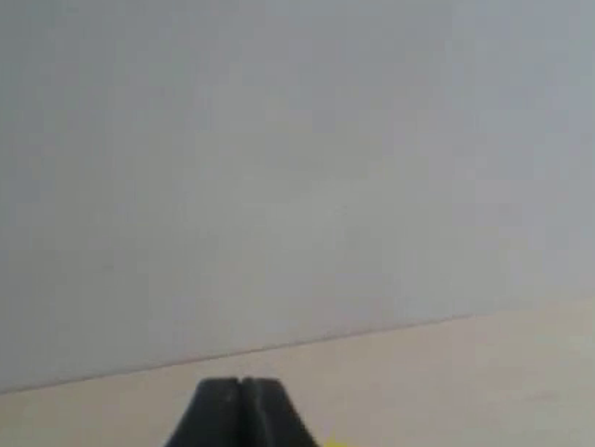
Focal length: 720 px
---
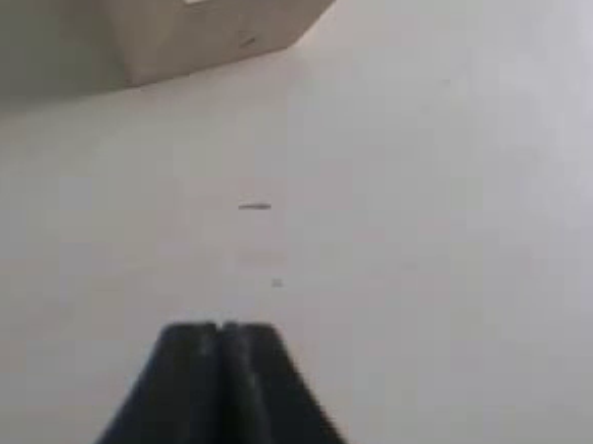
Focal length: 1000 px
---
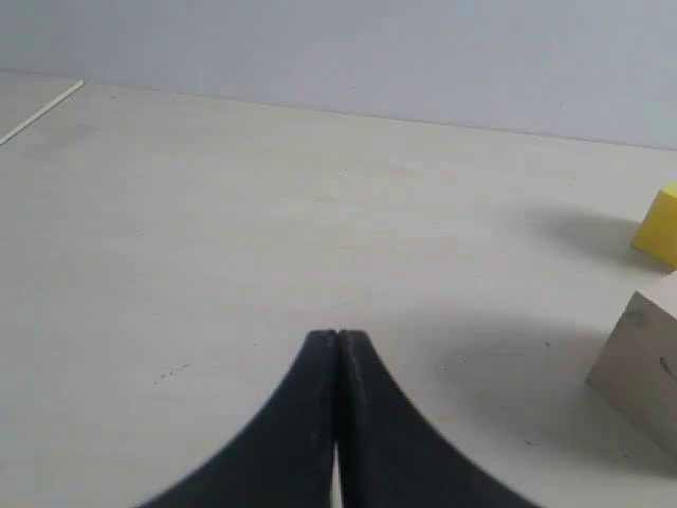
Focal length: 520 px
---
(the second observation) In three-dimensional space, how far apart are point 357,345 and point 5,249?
Looks like 5.6 in.
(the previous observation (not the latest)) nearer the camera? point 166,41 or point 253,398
I'd say point 253,398.
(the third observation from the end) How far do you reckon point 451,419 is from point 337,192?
Straight line: 9.6 in.
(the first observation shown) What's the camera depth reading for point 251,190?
It's about 25.5 in away.
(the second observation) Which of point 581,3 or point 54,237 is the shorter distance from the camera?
Point 54,237, I think.
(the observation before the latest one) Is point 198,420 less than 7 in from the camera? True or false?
True.
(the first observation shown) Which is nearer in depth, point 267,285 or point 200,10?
Point 200,10 is nearer.
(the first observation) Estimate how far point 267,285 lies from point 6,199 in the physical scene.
That's roughly 10.5 in.
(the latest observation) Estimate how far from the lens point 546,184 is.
Looks like 21.9 in.
